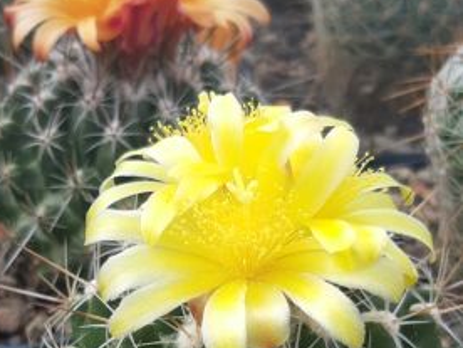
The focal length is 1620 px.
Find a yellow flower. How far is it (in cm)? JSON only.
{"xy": [250, 229], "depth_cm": 22.5}
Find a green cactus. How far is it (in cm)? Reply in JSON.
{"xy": [72, 142], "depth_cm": 30.2}
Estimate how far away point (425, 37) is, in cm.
37.0
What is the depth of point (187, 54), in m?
0.30
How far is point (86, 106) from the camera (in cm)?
30.0
